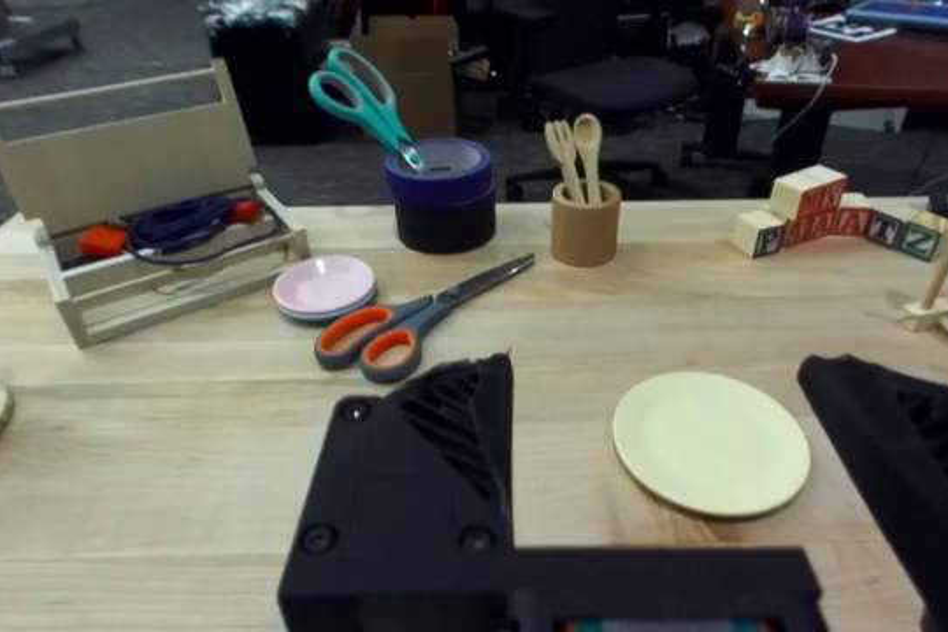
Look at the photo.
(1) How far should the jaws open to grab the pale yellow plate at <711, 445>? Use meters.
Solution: It's about 0.115 m across.
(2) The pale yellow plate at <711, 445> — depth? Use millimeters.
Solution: The pale yellow plate at <711, 445> sits about 386 mm away.
